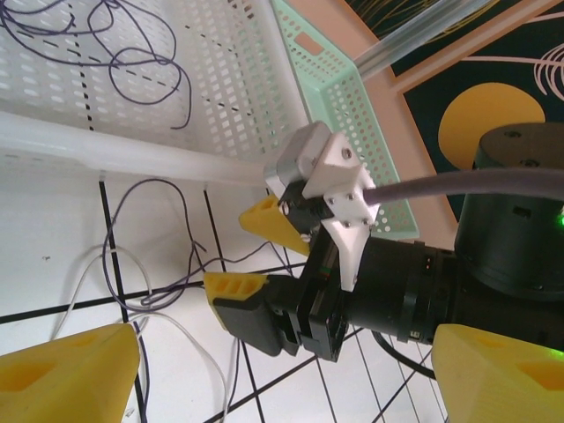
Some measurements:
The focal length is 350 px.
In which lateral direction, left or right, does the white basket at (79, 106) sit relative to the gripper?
left

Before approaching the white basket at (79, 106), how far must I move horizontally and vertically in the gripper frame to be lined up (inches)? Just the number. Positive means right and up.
-6.0, 1.2

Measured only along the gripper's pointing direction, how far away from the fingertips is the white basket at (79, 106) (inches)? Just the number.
7.8

